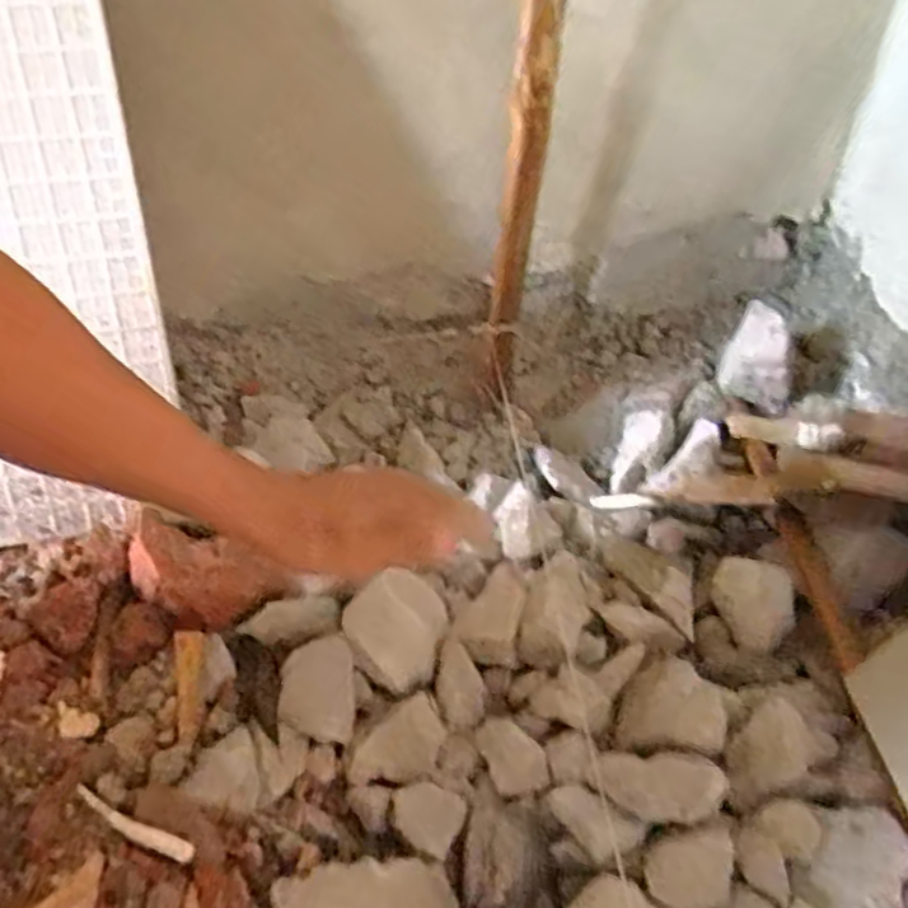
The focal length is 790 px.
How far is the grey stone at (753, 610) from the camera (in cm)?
57.8
